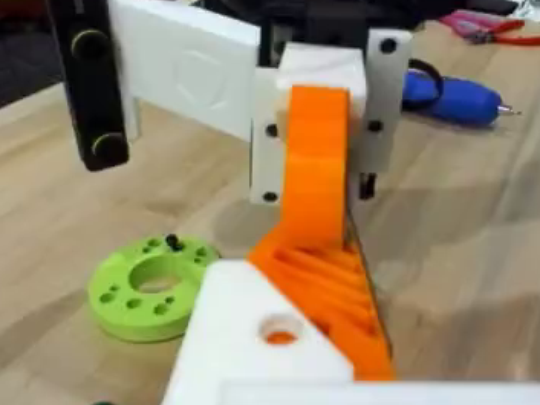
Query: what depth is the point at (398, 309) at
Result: 37.7 centimetres
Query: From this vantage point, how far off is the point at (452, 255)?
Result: 41.6 centimetres
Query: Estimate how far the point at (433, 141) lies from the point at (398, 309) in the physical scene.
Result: 24.3 centimetres
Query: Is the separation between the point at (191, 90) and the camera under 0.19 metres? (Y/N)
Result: N
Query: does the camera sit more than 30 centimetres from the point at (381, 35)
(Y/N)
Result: N
